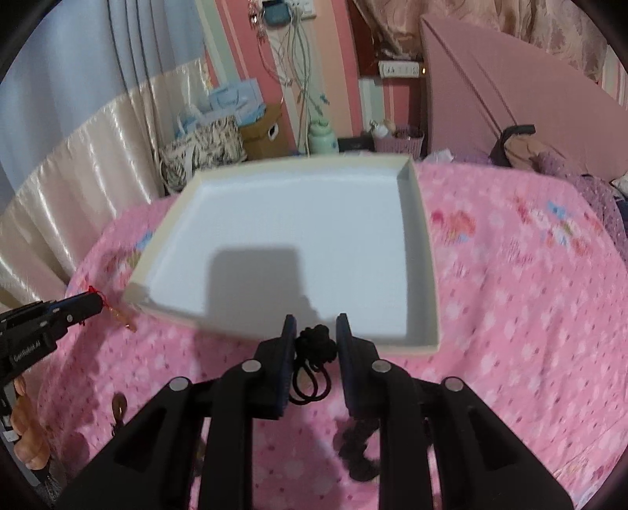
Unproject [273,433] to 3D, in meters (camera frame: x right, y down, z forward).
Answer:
(-0.032, 0.140, 0.153)

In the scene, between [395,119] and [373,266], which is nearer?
[373,266]

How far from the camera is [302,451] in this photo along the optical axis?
0.463 feet

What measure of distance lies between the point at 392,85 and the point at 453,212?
75.5 cm

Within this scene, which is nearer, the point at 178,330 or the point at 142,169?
the point at 178,330

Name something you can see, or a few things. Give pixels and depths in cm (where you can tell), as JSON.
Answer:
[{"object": "dark tassel", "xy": [359, 451], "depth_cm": 12.7}, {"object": "amber gourd pendant", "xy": [124, 320], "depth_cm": 23.4}, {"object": "pink floral bedspread", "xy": [530, 314]}, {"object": "black knotted cord", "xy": [316, 343]}]

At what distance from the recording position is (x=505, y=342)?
152 mm

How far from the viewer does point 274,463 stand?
0.446ft

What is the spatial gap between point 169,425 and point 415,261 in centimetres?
22.3

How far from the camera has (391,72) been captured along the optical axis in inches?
24.75

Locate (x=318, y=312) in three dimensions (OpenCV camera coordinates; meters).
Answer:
(0.004, 0.049, 0.213)

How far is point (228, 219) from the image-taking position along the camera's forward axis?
31.0 centimetres

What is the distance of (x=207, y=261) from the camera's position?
27.3cm

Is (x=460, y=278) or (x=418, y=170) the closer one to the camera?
(x=460, y=278)

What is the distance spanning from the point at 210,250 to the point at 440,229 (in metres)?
0.273

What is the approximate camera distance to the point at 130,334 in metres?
0.225

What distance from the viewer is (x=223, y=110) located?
0.712 metres

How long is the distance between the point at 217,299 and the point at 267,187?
179 millimetres
